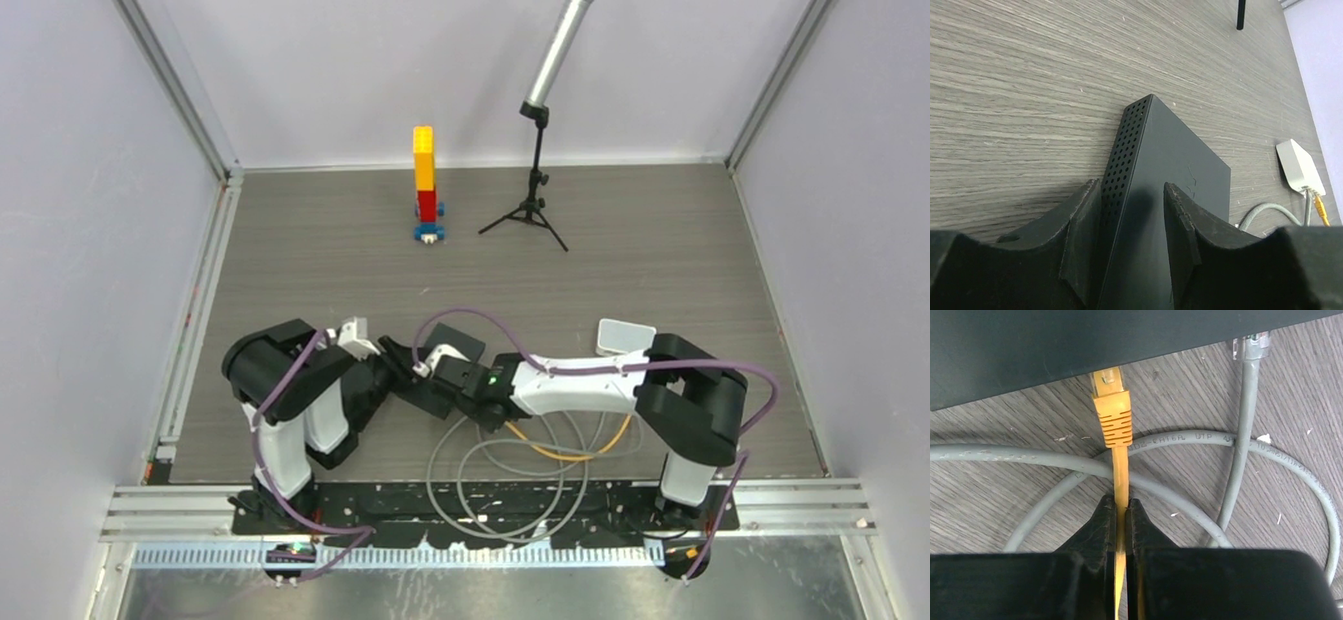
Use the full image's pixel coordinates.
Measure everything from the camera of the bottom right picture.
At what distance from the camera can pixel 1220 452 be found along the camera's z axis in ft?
0.50

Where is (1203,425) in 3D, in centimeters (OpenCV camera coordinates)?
(3.2, -1.9, 14.2)

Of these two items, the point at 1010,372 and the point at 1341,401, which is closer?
the point at 1010,372

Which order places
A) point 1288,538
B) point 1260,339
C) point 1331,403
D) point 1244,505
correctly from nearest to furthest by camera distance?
point 1260,339
point 1331,403
point 1244,505
point 1288,538

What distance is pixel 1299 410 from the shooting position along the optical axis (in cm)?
15.2

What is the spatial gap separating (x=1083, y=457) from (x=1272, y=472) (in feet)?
0.36

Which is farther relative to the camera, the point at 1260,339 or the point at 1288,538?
the point at 1288,538

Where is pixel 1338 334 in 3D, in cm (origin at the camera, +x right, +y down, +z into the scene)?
(9.2, -6.0, 13.6)

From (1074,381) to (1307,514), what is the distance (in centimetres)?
17.6

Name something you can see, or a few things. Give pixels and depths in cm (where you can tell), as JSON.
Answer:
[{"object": "box", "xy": [1048, 344], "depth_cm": 8.9}, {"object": "plug", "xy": [1110, 404], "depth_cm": 10.2}, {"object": "cable", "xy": [1119, 465]}]

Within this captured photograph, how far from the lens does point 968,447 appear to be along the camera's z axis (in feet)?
0.38

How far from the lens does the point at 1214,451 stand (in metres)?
0.15

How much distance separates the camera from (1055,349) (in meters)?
0.09

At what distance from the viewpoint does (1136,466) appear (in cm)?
14.4

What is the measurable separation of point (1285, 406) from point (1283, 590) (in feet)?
0.45

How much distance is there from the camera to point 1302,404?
0.15 m

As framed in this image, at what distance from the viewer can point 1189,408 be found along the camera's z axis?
13.5 cm

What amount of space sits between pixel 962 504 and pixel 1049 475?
0.04 metres
